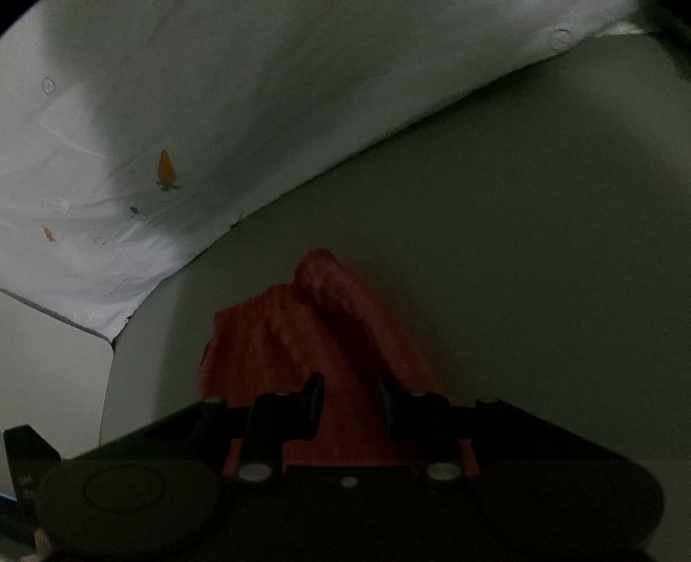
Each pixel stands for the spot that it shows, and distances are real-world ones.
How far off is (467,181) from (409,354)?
13.1 cm

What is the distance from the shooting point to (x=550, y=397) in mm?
121

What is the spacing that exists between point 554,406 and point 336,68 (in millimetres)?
289

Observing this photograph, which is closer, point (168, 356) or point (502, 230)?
point (502, 230)

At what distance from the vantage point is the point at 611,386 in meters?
0.104

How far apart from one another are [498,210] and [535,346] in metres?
0.091

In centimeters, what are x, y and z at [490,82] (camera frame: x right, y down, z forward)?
(12.3, -19.7, 21.7)

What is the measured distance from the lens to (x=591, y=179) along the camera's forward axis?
144 millimetres

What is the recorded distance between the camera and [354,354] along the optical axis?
0.569 ft

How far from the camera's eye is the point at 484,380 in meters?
0.146

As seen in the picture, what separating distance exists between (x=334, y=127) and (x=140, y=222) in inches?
13.55

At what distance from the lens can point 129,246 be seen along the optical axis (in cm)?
46.5

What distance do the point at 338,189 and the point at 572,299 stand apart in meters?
0.241

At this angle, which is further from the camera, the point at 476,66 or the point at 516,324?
the point at 476,66

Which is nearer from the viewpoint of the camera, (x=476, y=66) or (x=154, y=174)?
(x=476, y=66)

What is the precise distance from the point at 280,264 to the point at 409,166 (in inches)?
6.04

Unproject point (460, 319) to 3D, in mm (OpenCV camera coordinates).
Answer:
(58, 8, 169)

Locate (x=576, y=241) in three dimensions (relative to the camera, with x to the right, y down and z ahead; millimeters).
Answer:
(120, -34, 140)

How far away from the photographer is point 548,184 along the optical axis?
163 millimetres

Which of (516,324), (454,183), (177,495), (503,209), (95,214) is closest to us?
(177,495)

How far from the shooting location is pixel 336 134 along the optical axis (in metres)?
0.288

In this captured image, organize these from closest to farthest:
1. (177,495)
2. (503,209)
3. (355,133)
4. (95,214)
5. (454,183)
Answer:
(177,495) < (503,209) < (454,183) < (355,133) < (95,214)

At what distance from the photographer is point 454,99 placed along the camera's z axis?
23.9cm
